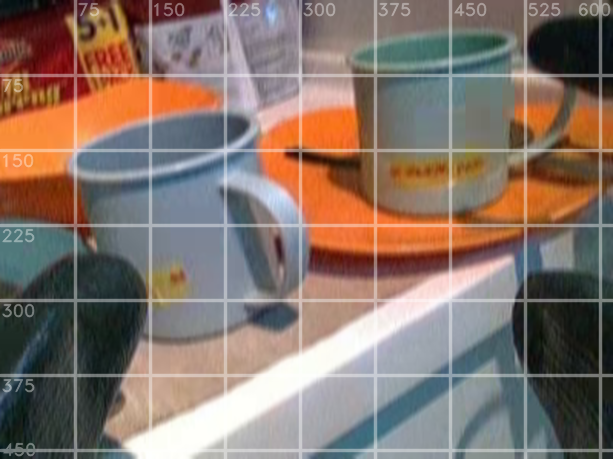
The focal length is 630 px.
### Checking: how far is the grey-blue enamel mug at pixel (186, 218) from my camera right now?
It's roughly 245 millimetres from the lens.

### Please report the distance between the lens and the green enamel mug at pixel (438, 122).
Roughly 309 millimetres from the viewpoint.

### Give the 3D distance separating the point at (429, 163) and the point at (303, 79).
It comes to 339 millimetres.

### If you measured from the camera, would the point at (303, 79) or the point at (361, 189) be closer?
The point at (361, 189) sits closer.

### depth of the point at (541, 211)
319 millimetres.

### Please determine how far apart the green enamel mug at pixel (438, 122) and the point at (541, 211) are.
Estimated: 69 millimetres.

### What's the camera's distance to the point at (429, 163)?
Approximately 318 millimetres.

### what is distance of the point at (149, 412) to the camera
Depth: 233 millimetres.

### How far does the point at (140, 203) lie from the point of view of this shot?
It's 239 millimetres away.

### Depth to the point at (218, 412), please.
230 millimetres, roughly.

